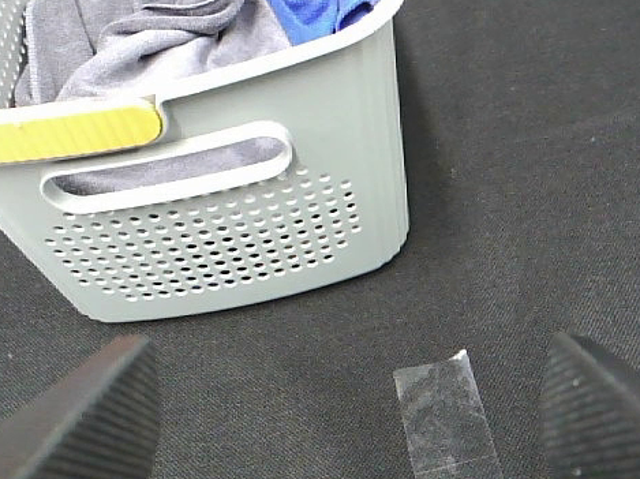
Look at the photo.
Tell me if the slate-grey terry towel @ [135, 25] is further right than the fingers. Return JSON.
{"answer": false}
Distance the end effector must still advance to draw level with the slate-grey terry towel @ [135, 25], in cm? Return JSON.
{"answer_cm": 39.5}
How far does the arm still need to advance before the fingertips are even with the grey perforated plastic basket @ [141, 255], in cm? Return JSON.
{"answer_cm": 24.9}
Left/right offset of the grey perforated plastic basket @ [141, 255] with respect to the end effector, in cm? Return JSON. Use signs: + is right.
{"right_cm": -11.5}
